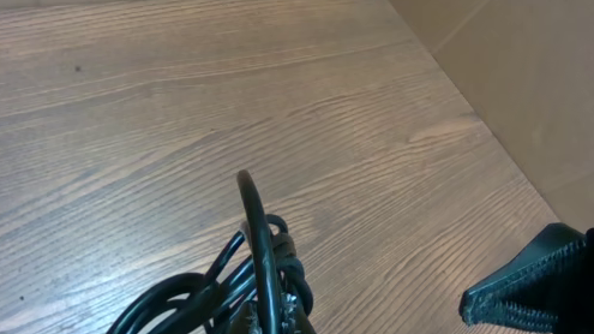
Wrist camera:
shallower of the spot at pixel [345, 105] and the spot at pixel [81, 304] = The spot at pixel [81, 304]
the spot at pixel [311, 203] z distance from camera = 55.4 cm
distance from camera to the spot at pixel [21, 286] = 35.1 cm
